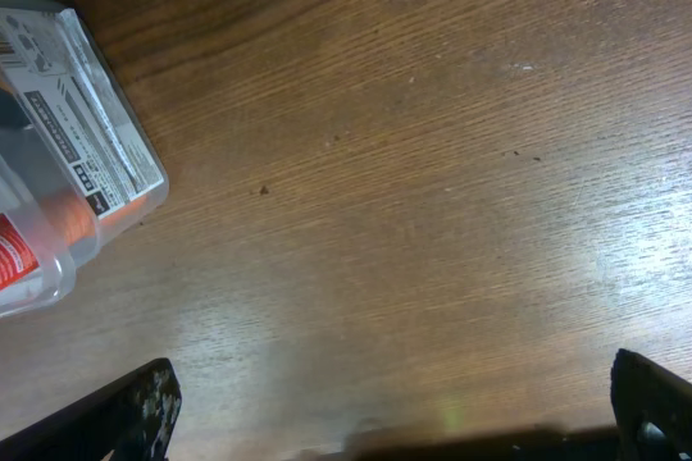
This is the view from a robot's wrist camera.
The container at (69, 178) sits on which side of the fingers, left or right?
left

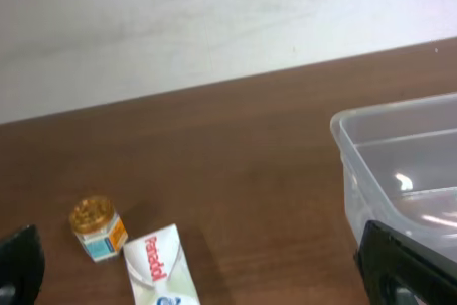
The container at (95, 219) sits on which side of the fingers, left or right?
left

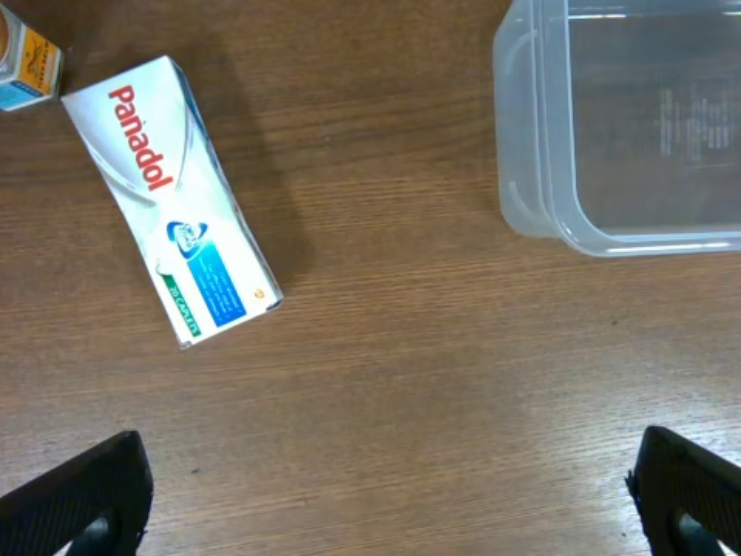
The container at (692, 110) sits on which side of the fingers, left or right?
right

